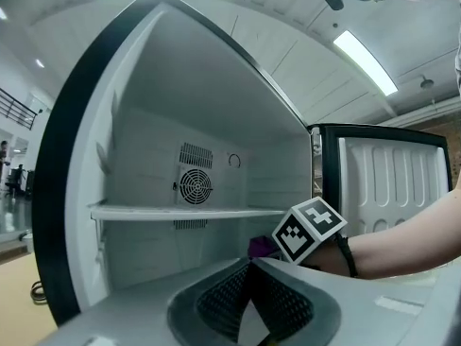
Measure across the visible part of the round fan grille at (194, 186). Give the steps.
True size ≈ 7.6 cm
Edge pixels: (179, 186), (211, 186)
Size in pixels = 211 - 179 = 32 px
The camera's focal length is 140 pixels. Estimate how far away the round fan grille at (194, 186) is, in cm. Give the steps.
Distance from the camera = focal length · true size / size in pixels = 140 · 7.6 / 32 = 33.2 cm
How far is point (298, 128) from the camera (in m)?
0.311
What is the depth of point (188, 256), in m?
0.304
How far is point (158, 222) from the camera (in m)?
0.258
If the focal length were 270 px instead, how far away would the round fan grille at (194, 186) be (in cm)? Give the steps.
Distance from the camera = focal length · true size / size in pixels = 270 · 7.6 / 32 = 64.1 cm
